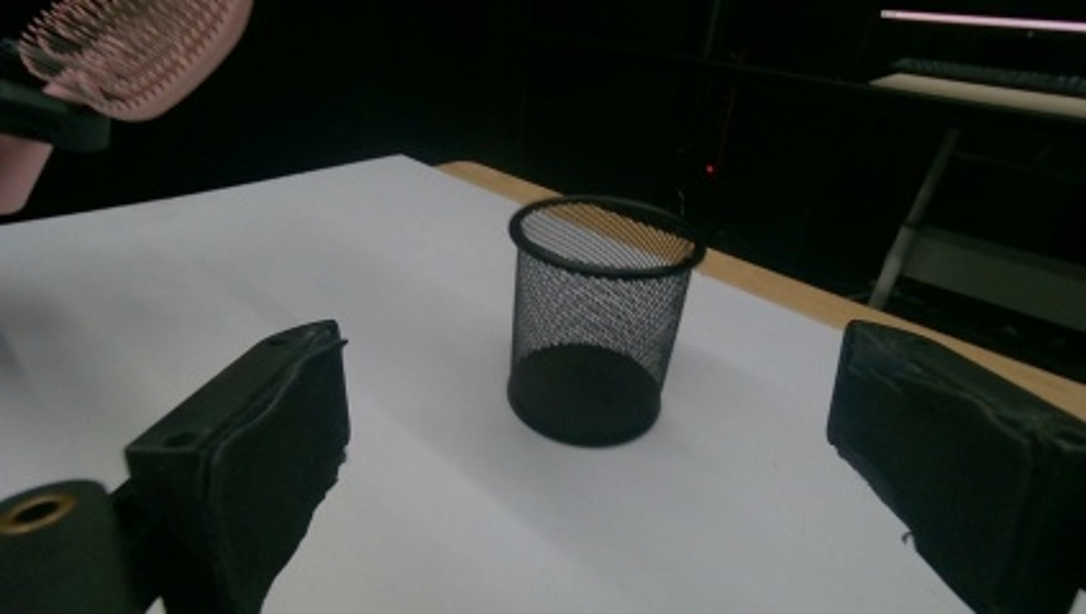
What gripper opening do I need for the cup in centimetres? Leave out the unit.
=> 7.7
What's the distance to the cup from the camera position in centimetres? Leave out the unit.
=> 24.1
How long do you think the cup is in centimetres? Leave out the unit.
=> 12.6
